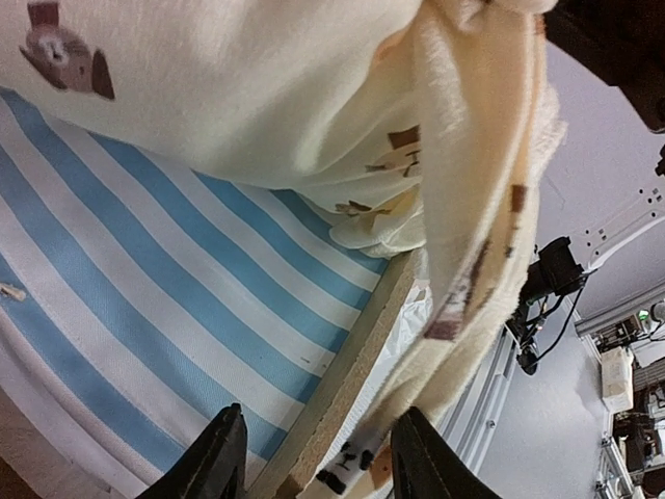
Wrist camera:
Any idea how far point column 250, row 418 is from point column 293, row 395? Use cm. Roughly is fine.
Answer: Around 3cm.
What's the camera depth reading for point column 293, row 395? Use cm. Roughly is fine.
Answer: Around 19cm.
Quick one: depth of point column 599, row 111? Use cm. Roughly is fine.
Answer: Around 49cm.
What's the distance from my viewpoint to point column 486, row 411? Use cm. Roughly is fine.
Answer: Around 39cm.
What's the distance from my viewpoint to point column 548, row 448? Use cm. Roughly is fine.
Answer: Around 43cm.
What depth does the camera see point column 415, row 404 at? Use cm. Roughly is fine.
Answer: Around 9cm.
Tell me the distance between point column 486, row 411 and point column 599, row 111. Use cm. Roughly is fine.
Answer: Around 56cm.
